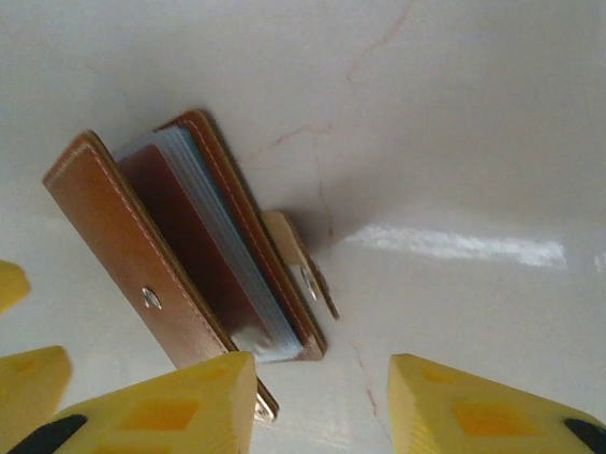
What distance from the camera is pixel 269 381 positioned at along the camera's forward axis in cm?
19.1

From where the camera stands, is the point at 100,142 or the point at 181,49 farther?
the point at 181,49

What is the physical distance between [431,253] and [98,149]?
0.100 meters

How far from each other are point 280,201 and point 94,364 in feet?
0.607

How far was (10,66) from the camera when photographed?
172 millimetres

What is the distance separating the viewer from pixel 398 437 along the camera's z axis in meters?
0.083

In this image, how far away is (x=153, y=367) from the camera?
0.747 ft

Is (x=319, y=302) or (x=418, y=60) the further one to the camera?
(x=319, y=302)

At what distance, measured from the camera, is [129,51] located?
5.65 inches

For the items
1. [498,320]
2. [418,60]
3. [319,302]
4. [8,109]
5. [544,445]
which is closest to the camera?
[544,445]

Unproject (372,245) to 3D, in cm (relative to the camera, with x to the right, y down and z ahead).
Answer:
(2.3, 0.6, 13.6)

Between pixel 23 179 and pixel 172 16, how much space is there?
0.408ft

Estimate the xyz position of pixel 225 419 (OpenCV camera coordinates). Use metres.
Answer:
(-0.012, 0.031, 0.068)

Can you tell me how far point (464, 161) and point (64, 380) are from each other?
14.8cm

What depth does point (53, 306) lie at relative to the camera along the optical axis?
9.65 inches

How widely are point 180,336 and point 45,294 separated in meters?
0.143

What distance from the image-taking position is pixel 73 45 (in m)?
0.153

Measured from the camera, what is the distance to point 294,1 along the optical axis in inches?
4.45

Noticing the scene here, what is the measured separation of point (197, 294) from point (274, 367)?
7.2cm

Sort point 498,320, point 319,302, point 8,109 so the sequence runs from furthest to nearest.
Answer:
point 8,109
point 319,302
point 498,320

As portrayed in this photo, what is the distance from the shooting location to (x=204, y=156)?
13.9 cm

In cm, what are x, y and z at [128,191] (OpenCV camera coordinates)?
(-4.9, -1.0, 11.8)

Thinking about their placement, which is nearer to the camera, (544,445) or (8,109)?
(544,445)
